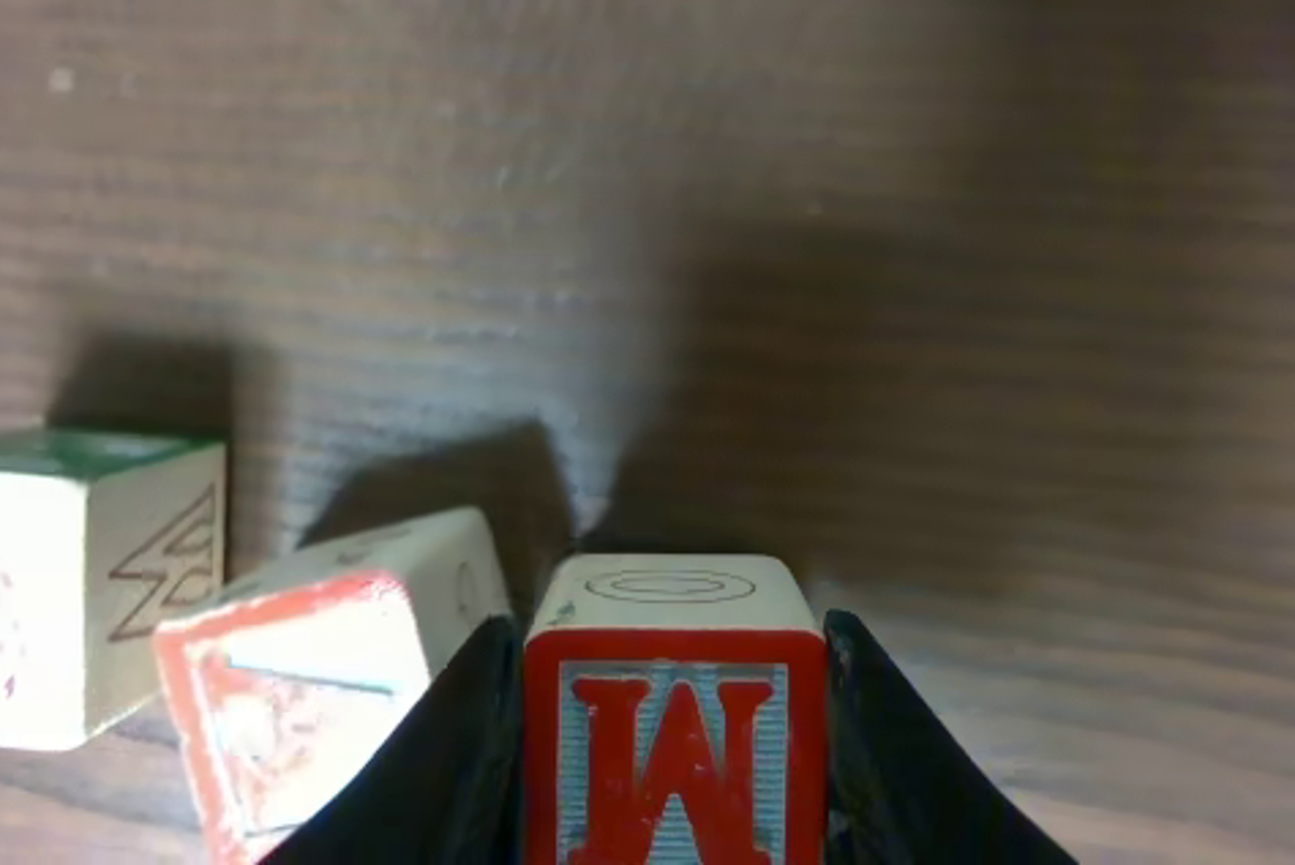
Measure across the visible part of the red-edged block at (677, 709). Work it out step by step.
Physical size ≈ 2.6 cm
Endpoints: (527, 709), (821, 709)
Apparent size = 821 − 527 = 294 px
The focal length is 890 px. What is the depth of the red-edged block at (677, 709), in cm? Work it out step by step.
Depth = focal length × physical size / apparent size = 890 × 2.6 / 294 = 7.9 cm
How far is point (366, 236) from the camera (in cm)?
12.1
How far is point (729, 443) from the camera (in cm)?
11.8
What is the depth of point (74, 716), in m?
0.097
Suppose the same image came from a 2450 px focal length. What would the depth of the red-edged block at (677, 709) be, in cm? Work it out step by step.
Depth = focal length × physical size / apparent size = 2450 × 2.6 / 294 = 21.7 cm
